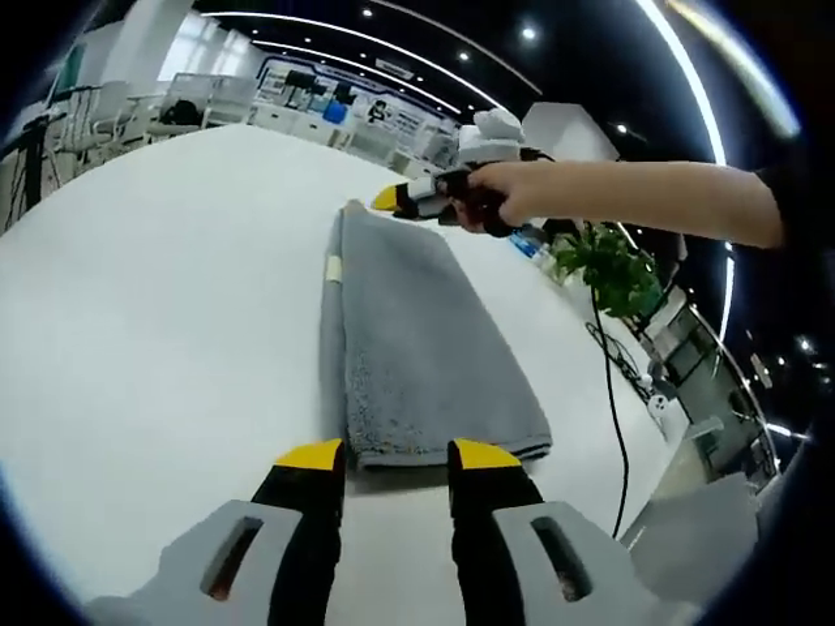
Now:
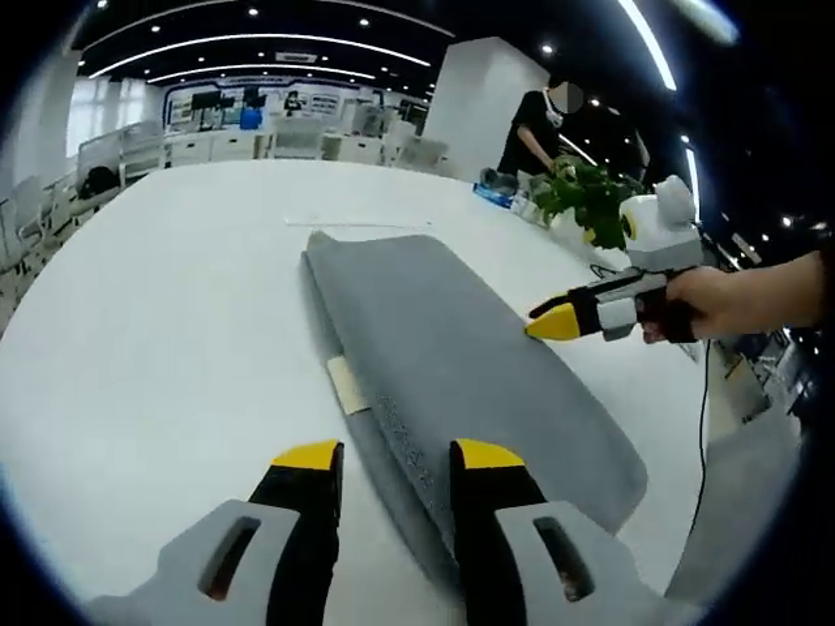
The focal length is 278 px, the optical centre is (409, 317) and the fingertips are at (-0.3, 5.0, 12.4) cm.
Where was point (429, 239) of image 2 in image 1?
[441, 238]
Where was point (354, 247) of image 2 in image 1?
[379, 219]
